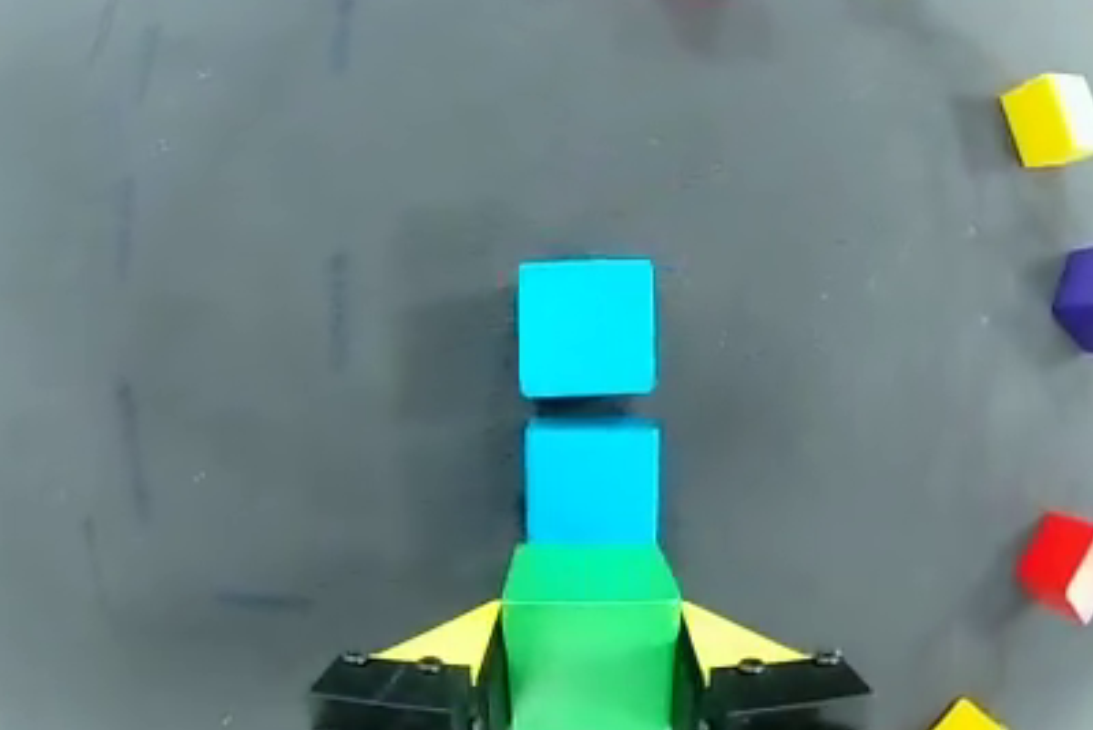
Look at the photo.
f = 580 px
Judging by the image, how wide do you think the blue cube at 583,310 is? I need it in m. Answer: 0.030
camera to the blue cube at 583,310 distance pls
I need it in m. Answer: 0.126
